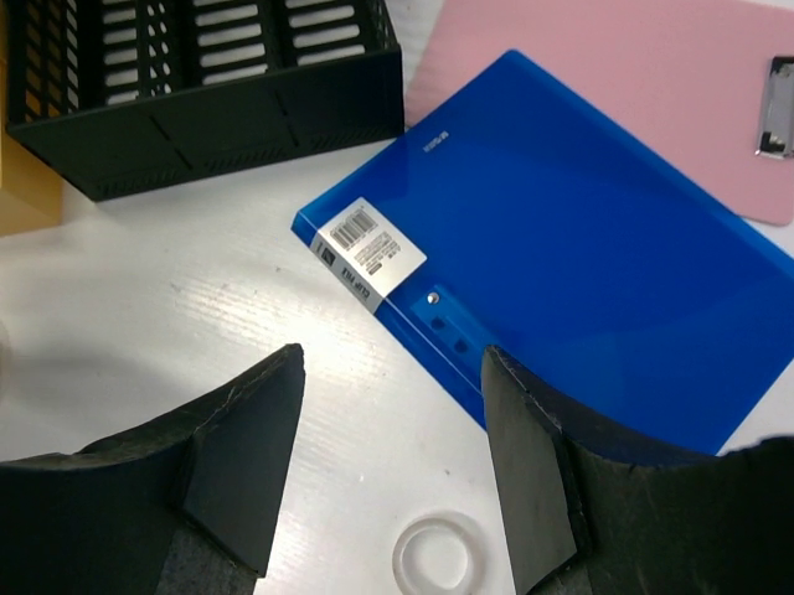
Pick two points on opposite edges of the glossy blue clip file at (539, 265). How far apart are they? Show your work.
Physical size ≈ 31.2 cm
Edges: (388, 147), (740, 422)
Size in the image = √((740 - 388)² + (422 - 147)²) = 447 px
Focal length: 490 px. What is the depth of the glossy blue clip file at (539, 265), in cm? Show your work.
Depth = focal length × physical size / size in the image = 490 × 31.2 / 447 = 34.2 cm
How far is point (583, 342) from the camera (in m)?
0.33
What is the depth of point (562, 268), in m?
0.35
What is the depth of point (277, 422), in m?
0.12
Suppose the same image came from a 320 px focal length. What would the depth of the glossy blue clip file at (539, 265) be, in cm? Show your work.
Depth = focal length × physical size / size in the image = 320 × 31.2 / 447 = 22.3 cm
